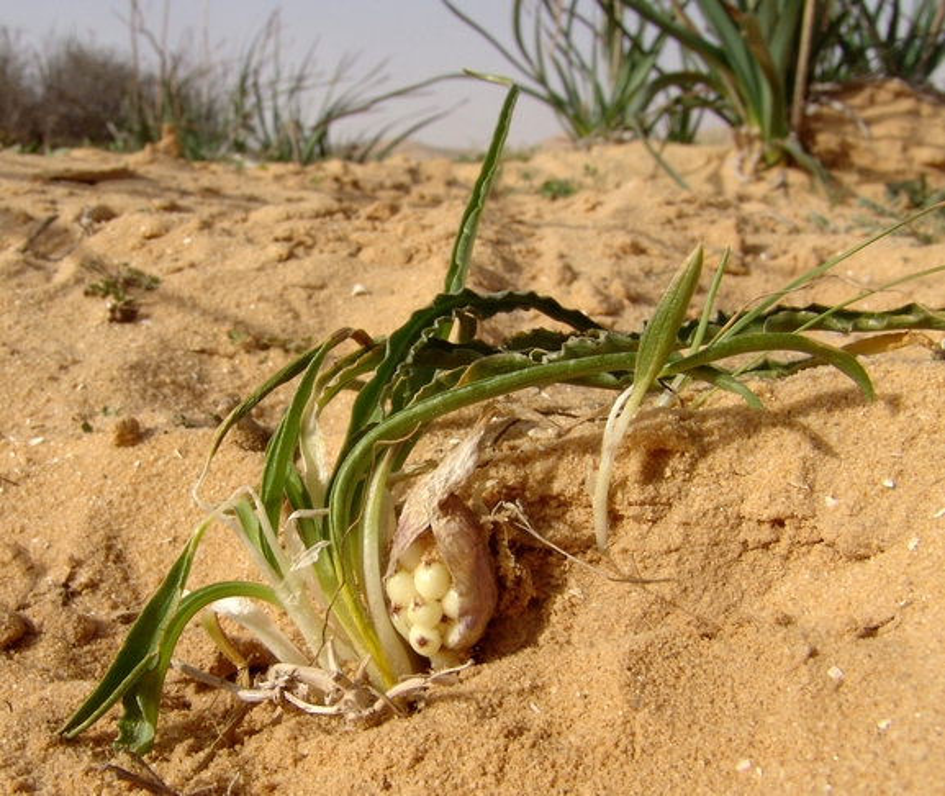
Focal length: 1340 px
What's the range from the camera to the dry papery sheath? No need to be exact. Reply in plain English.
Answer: Roughly 8 inches from the viewpoint.
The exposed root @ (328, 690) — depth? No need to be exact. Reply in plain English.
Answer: Its depth is about 8 inches.
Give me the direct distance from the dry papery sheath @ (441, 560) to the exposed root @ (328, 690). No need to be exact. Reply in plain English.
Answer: They're about 1 inch apart.
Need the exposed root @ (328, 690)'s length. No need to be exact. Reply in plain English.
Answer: Approximately 2 inches.
